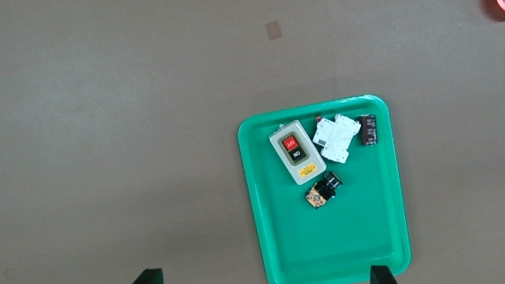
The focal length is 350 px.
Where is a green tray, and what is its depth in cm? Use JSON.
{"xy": [327, 246], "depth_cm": 65.2}
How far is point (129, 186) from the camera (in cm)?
64.2
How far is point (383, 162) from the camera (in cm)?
62.4
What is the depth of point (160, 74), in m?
0.615
